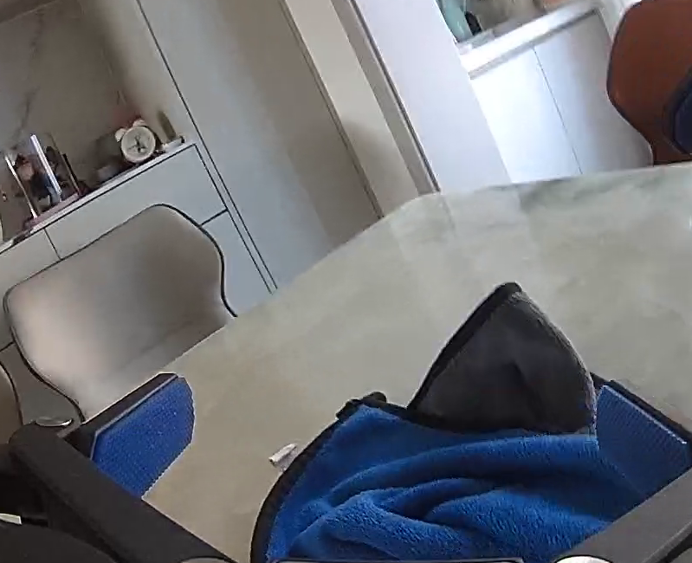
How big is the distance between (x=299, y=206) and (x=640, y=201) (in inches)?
46.15

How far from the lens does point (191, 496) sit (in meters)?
0.445

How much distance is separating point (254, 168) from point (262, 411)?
3.701ft

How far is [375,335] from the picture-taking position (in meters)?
0.562

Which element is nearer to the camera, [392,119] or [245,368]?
[245,368]

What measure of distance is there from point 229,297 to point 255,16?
0.713 m

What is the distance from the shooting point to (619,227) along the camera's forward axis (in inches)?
20.58

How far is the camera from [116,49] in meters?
1.576

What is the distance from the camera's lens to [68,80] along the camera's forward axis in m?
1.617

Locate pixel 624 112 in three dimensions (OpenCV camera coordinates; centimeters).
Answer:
(46.1, -27.7, 98.0)

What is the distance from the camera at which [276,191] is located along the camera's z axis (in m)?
1.608

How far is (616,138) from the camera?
2173 mm

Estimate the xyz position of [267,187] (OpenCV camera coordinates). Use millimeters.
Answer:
(-197, -232, 1596)

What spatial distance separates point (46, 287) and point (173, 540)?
4.083 feet

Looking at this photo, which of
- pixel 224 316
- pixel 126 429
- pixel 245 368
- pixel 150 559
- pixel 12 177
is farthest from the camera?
pixel 12 177

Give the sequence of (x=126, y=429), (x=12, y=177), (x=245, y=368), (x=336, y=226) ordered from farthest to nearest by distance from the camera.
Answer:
(x=336, y=226), (x=12, y=177), (x=245, y=368), (x=126, y=429)

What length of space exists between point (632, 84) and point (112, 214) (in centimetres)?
110.4

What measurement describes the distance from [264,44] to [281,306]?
41.12 inches

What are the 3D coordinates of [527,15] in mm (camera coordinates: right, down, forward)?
(680, -1004, 2238)

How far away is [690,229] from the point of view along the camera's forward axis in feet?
1.494

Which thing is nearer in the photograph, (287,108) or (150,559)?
(150,559)

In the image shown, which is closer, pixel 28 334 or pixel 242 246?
pixel 28 334

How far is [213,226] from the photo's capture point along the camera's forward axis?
1525 millimetres
